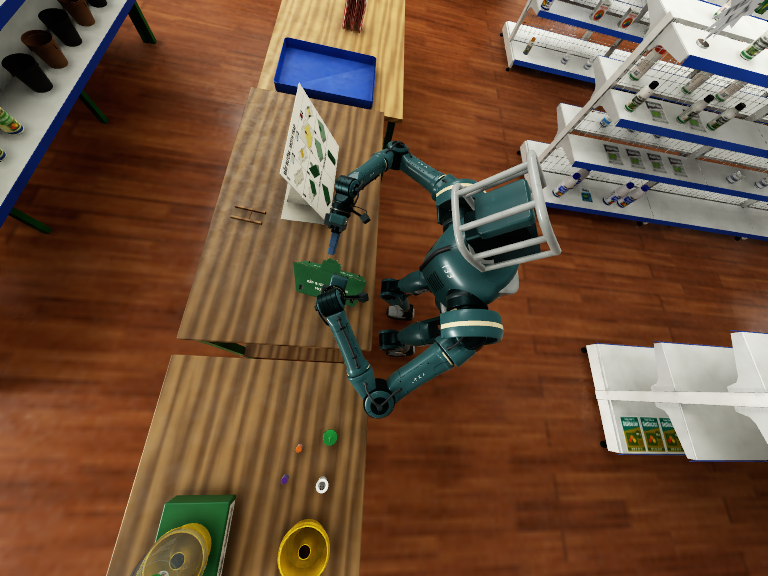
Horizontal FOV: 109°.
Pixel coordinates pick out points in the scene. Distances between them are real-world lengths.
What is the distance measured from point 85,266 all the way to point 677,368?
3593 mm

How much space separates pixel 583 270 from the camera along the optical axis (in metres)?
2.390

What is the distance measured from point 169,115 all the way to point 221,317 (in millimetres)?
2236

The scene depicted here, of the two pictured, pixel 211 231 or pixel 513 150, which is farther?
pixel 513 150

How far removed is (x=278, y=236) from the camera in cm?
108.5

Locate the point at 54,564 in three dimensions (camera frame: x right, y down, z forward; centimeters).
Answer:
(-152.4, 127.9, 127.6)

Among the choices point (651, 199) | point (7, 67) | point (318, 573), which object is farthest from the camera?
point (651, 199)

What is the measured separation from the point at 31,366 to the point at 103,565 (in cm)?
108.5

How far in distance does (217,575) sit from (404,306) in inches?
50.13

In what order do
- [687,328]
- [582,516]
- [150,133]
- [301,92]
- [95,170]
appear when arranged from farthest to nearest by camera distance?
1. [687,328]
2. [150,133]
3. [95,170]
4. [582,516]
5. [301,92]

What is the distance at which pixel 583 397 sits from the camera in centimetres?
200.1

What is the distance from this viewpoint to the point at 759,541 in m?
1.874

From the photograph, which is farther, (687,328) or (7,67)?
(687,328)

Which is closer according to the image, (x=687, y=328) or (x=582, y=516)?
(x=582, y=516)

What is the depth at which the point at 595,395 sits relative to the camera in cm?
202.2

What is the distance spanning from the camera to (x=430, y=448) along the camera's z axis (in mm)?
1714

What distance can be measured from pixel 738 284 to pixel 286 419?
4.158m

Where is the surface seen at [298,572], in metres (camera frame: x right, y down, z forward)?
(-0.232, 0.772, 0.749)

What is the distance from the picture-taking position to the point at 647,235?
105.11 inches

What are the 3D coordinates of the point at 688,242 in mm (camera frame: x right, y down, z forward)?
(3019, -451, 2737)

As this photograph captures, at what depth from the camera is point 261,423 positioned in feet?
2.842

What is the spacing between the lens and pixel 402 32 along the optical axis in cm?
175.7

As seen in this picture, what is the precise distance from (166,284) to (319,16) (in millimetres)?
1905
